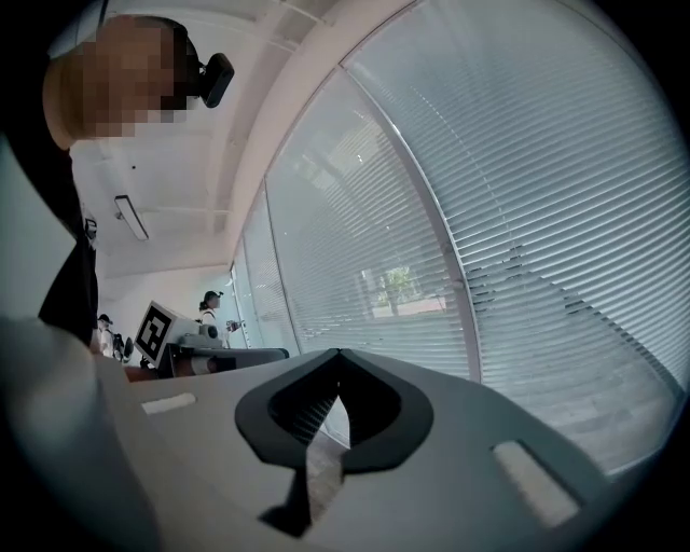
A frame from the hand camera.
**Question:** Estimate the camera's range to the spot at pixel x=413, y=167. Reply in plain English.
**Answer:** In this image, the depth of the spot at pixel x=413, y=167 is roughly 44.5 centimetres.

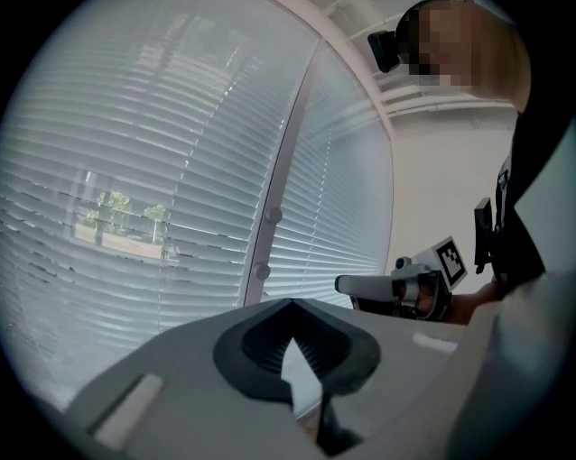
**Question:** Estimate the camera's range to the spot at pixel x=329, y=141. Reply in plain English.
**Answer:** In this image, the depth of the spot at pixel x=329, y=141 is roughly 43.8 centimetres.

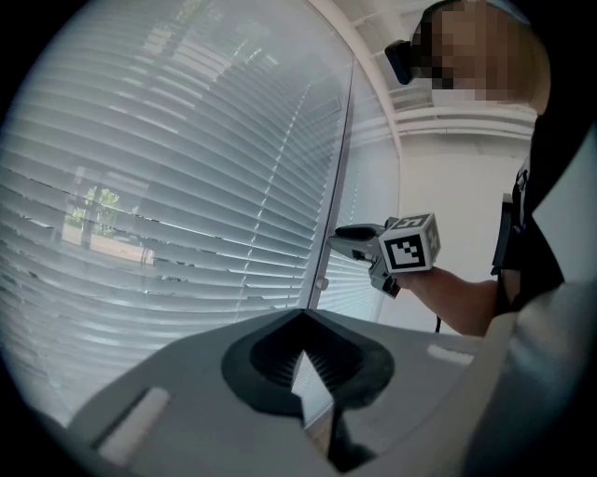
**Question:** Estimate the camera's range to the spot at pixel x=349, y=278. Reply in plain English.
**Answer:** In this image, the depth of the spot at pixel x=349, y=278 is roughly 50.0 centimetres.

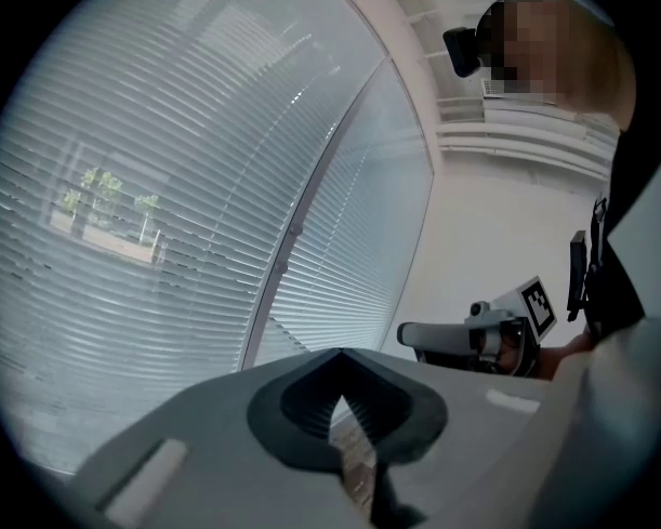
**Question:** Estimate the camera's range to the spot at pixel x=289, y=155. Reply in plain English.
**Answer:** In this image, the depth of the spot at pixel x=289, y=155 is roughly 36.3 centimetres.

